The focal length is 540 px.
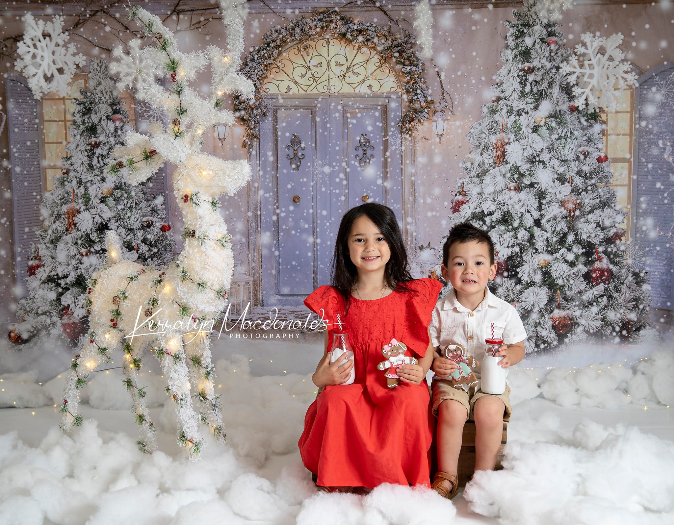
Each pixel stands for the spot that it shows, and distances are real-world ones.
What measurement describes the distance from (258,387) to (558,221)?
2578mm

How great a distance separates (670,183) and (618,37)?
1.19 m

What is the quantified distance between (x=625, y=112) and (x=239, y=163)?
3284 millimetres

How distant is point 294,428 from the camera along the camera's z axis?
3.15m

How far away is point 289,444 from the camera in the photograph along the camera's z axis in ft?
9.80

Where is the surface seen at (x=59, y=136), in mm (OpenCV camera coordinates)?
(-2160, -980, 4180)

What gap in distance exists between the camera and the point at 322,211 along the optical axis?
15.2 ft

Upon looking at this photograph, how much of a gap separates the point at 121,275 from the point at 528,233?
2.93 m

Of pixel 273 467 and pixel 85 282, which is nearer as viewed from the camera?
pixel 273 467

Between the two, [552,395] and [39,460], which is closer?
[39,460]

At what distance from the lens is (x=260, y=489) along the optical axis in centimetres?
247

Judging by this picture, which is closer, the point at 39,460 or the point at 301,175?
the point at 39,460

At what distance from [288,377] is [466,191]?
2.02 meters

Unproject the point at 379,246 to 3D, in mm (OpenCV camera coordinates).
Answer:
(202, -77, 2523)

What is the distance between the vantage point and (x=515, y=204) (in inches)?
162

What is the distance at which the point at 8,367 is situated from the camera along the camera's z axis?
4172 millimetres

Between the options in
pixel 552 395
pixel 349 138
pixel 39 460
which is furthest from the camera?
pixel 349 138

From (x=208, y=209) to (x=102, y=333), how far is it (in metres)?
0.87

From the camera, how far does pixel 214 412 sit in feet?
9.10

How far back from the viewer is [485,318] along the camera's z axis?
8.68 feet

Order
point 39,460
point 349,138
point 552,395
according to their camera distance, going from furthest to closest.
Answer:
point 349,138
point 552,395
point 39,460

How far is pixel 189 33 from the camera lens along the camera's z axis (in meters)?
4.39

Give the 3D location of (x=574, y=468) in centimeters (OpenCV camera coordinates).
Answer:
(113, 97, 254)
